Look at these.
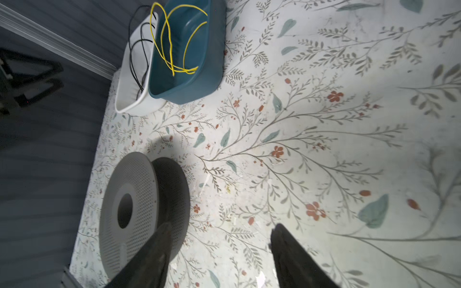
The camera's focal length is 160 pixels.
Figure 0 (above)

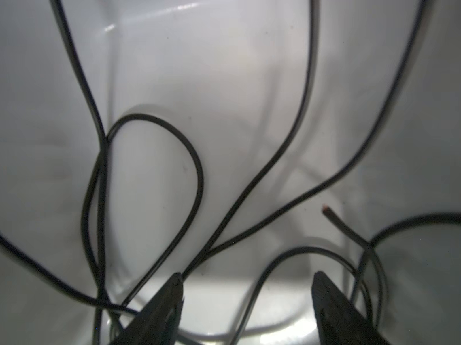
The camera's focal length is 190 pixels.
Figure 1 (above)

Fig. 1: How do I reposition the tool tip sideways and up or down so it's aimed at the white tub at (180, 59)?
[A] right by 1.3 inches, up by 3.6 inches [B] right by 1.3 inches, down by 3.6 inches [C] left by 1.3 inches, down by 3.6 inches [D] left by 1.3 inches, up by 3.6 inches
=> D
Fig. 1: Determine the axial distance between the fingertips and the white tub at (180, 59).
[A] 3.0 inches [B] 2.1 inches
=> B
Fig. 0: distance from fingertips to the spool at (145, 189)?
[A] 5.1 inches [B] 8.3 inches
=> B
